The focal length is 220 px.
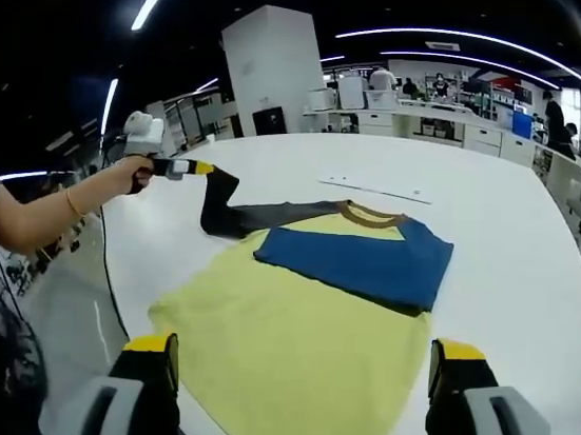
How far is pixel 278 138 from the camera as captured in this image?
1.22 metres

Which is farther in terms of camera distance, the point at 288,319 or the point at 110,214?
the point at 110,214

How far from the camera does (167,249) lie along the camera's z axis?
461mm

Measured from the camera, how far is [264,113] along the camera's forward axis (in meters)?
2.64

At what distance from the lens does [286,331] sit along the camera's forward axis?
24.2 centimetres

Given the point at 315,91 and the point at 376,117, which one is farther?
the point at 315,91

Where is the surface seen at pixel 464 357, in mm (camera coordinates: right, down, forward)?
(75, 59, 59)

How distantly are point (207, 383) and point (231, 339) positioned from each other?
0.225 feet

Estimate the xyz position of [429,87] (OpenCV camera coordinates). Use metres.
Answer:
(3.330, -3.284, 3.989)

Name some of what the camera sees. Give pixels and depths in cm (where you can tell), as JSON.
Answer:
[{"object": "broad white pillar", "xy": [274, 71], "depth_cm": 268.5}, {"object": "T-shirt", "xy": [301, 323], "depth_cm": 24.7}, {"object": "thin white strip", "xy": [365, 190], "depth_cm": 51.4}, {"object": "large white table", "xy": [501, 250]}]

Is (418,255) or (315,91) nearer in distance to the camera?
(418,255)

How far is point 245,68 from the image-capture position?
2743 millimetres

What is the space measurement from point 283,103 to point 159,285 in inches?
117.18

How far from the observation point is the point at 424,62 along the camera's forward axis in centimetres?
393.5

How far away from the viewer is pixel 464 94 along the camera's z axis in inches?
134.40

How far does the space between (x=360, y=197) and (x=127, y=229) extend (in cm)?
76.1

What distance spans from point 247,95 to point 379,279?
3.34 m

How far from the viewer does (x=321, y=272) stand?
30.8 cm
